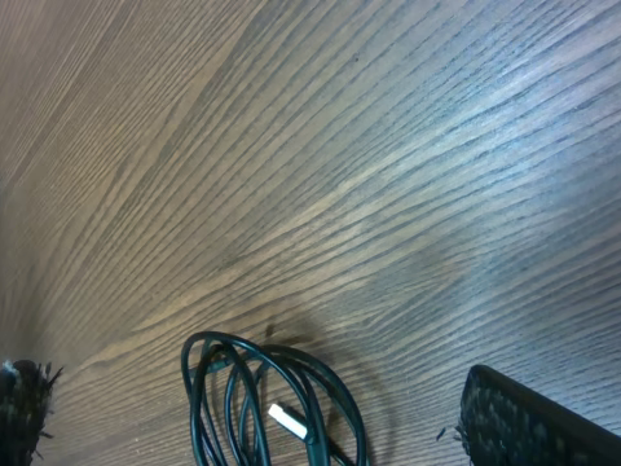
Teleop check — nudging the hand 20 centimetres forward, would it still be short of the coil at (x=267, y=396)? (yes/no) Answer: No
Does the hand have to go higher or lower in its camera image to point at the coil at (x=267, y=396)? Answer: Down
